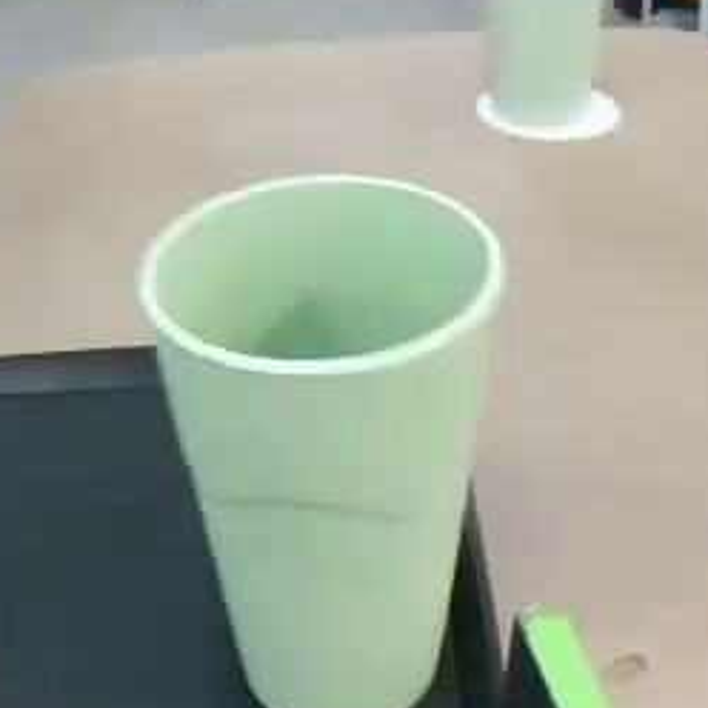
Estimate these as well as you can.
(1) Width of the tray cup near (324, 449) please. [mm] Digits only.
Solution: 75
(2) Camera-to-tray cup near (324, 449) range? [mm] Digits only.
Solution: 228
